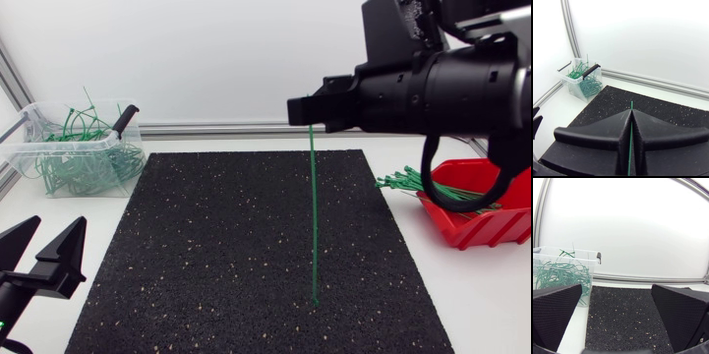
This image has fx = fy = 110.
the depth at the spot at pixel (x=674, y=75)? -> 52.9 centimeters
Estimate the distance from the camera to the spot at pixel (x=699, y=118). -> 37.7 centimeters
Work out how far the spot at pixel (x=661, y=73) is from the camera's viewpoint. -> 56.6 centimeters
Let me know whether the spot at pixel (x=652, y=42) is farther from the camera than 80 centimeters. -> nope
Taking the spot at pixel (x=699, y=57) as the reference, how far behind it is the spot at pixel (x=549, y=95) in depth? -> 28.6 centimeters
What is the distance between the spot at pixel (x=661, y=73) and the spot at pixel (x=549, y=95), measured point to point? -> 75.8 centimeters
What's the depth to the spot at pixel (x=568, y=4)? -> 57.2 centimeters
